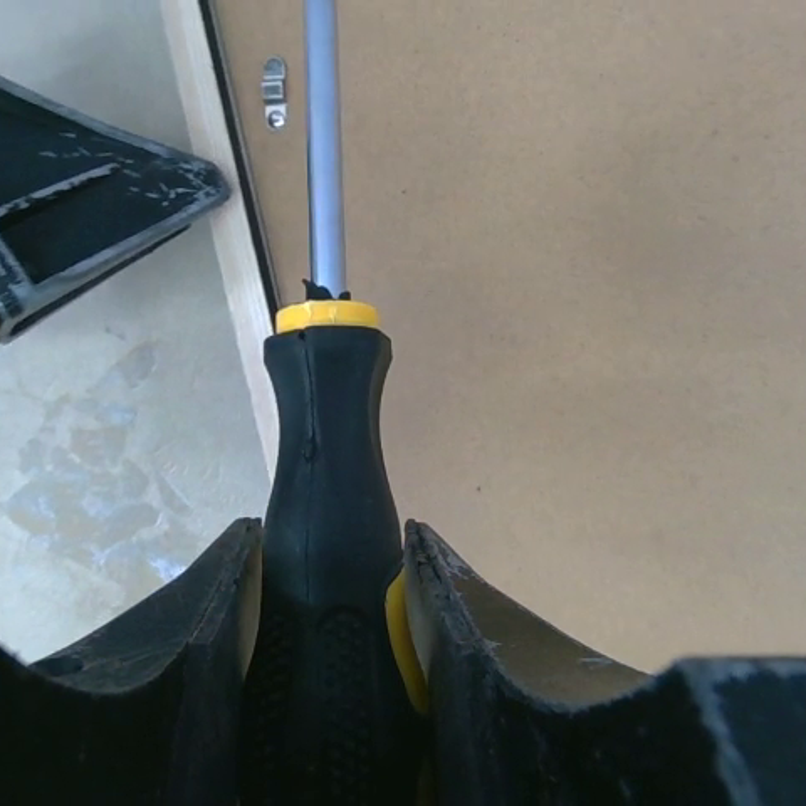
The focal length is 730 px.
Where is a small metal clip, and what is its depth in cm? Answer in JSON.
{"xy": [272, 83], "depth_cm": 24.8}
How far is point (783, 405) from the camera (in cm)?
21.3
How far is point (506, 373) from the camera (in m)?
0.24
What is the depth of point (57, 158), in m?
0.20
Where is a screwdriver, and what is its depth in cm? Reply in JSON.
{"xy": [336, 696], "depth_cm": 10.0}
